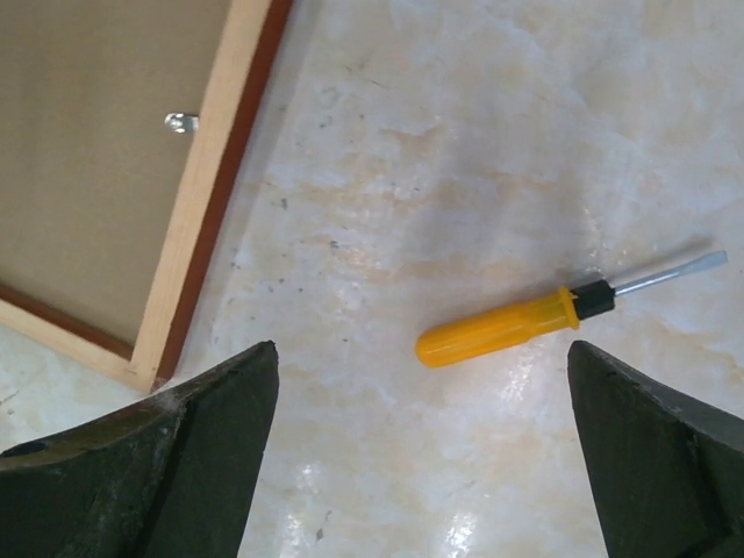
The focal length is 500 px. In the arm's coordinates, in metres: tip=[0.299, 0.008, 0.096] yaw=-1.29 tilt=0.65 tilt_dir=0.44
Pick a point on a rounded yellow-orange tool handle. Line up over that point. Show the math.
Rounded yellow-orange tool handle: pixel (502, 328)
Spot straight below the gripper: (447, 286)
Gap right in the image ≈ 0.026 m
Gap up in the image ≈ -0.015 m
Image right, in the arm's axes = (cos(yaw), sin(yaw)) = (cos(-1.29), sin(-1.29)) = (0.277, -0.961)
Image up, in the arm's axes = (-sin(yaw), cos(yaw)) = (0.961, 0.277)
Move = gap right × image right + gap up × image up = 0.026 × (0.277, -0.961) + (-0.015) × (0.961, 0.277) = (-0.007, -0.029) m
New position = tip + move = (0.299, 0.008) + (-0.007, -0.029) = (0.292, -0.021) m
Distance to move = √((-0.007)² + (-0.029)²) = 0.030 m
Already lined up (within 0.02 m)? 0.030 ≥ 0.02, so no
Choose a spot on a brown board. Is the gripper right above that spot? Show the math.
Brown board: pixel (85, 192)
Spot straight below the gripper: (447, 286)
Gap right in the image ≈ -0.176 m
Gap up in the image ≈ 0.040 m
Image right, in the arm's axes = (cos(yaw), sin(yaw)) = (cos(-1.29), sin(-1.29)) = (0.277, -0.961)
Image up, in the arm's axes = (-sin(yaw), cos(yaw)) = (0.961, 0.277)
Move = gap right × image right + gap up × image up = -0.176 × (0.277, -0.961) + 0.040 × (0.961, 0.277) = (-0.010, 0.180) m
New position = tip + move = (0.299, 0.008) + (-0.010, 0.180) = (0.289, 0.188) m
Distance to move = √((-0.010)² + 0.180²) = 0.180 m
Lined up (within 0.02 m)? 0.180 ≥ 0.02, so no
